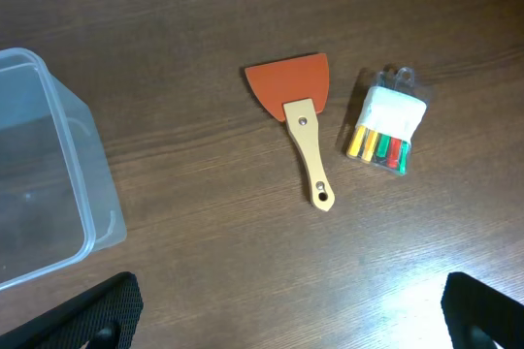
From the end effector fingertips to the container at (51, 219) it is 34.8 cm.
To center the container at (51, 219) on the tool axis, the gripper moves 25.4 cm to the left and 11.3 cm down.
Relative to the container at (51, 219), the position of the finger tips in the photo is lower.
